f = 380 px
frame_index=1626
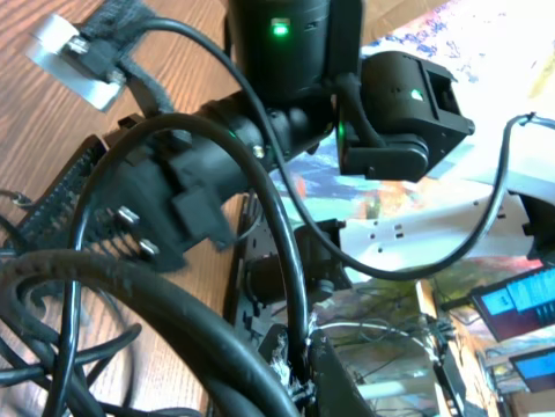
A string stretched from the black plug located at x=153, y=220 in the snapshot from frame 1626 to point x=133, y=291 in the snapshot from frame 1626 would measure 5.3 inches.
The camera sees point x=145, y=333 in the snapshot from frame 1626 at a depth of 15.2 inches.
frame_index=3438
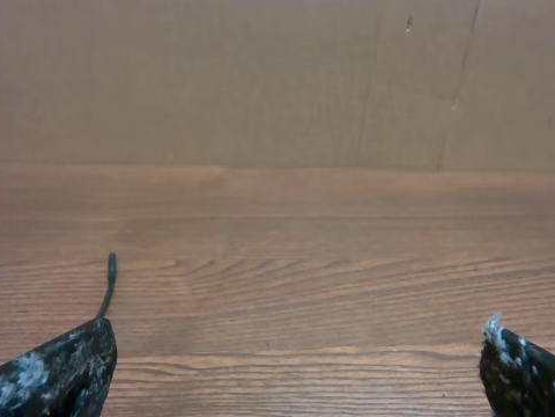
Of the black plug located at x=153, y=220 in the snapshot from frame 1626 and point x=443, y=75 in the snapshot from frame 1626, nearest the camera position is the black plug located at x=153, y=220 in the snapshot from frame 1626.
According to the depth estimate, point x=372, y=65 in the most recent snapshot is 21.9 inches from the camera.
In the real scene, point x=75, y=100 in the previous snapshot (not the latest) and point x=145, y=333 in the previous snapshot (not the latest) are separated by 9.9 inches, point to point.
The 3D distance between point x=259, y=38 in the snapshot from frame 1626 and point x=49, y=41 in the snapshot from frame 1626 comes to 3.7 inches.
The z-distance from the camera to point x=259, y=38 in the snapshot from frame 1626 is 7.6 inches.
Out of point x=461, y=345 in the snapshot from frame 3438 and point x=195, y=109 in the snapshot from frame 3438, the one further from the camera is point x=195, y=109 in the snapshot from frame 3438.
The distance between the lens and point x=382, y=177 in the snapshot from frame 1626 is 9.9 inches.
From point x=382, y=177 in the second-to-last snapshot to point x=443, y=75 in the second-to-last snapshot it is 3.5 inches.
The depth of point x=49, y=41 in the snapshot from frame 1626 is 6.5 inches.
